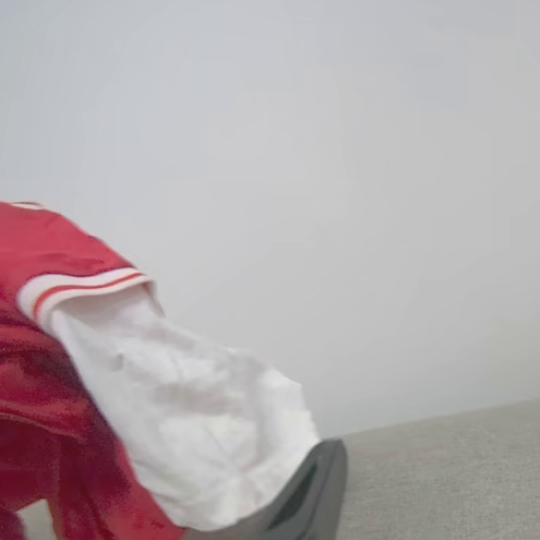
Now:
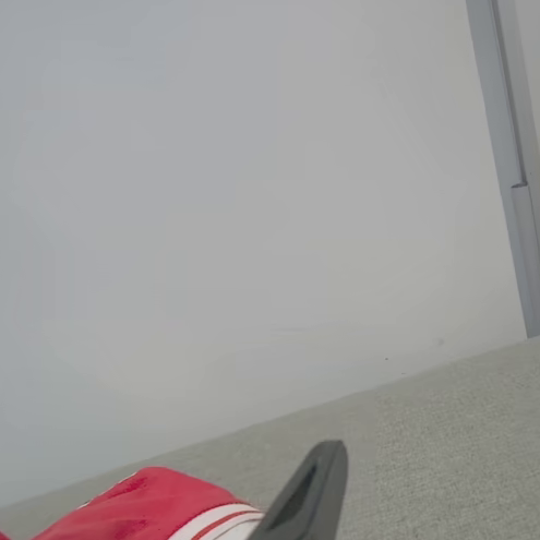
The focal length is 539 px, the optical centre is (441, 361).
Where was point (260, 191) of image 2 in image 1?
[489, 183]
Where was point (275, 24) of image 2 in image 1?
[529, 17]
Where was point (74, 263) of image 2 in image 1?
[314, 240]
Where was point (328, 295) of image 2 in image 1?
[538, 291]
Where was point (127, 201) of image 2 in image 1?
[367, 186]
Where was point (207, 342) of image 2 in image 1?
[418, 325]
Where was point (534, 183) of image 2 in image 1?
out of view
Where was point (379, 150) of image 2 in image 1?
out of view
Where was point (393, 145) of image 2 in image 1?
out of view
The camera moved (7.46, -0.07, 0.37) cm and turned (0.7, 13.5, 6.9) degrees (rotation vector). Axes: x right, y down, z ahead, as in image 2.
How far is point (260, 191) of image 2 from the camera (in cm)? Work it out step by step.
Same point in image 1: (489, 183)
Lens distortion: small
Corrected for the turn = (489, 183) rotated by (-0.7, -13.5, -6.9) degrees = (340, 191)
Shift in x = 340 - 260 = 80 px
Pixels from centre = 340 - 441 = -101 px
Depth = (focal length · move right - pixels from centre · move ahead) / shift = (539 · 7.46 - (-101) · 0.37) / 80 = (4020.94 - (-37.37)) / 80 = 4058.31 / 80 = 50.7 cm
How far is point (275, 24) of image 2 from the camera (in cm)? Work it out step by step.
Same point in image 1: (529, 17)
Lens distortion: too large to triangulate
Estimated depth ≈ 46.0 cm
